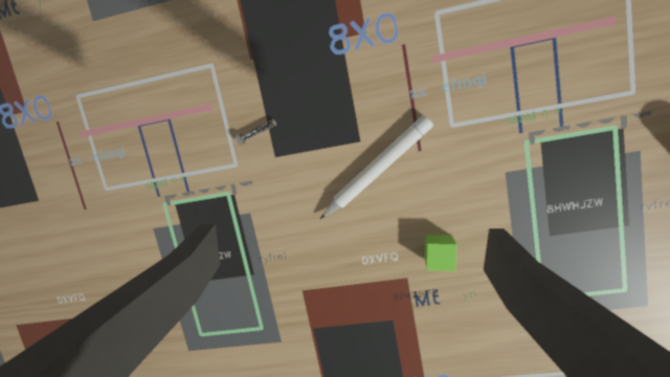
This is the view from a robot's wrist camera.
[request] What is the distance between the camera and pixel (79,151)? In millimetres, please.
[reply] The depth is 306 millimetres.
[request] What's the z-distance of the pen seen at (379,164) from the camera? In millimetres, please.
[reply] The camera is 266 millimetres from the pen seen at (379,164).
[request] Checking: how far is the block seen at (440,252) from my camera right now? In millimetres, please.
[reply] The camera is 263 millimetres from the block seen at (440,252).
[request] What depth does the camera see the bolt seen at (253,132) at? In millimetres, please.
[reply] 277 millimetres from the camera.
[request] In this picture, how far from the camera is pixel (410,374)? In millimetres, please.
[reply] The depth is 307 millimetres.
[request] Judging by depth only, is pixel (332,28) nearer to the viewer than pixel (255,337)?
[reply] yep
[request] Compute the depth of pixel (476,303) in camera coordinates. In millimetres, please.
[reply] Somewhere near 287 millimetres.
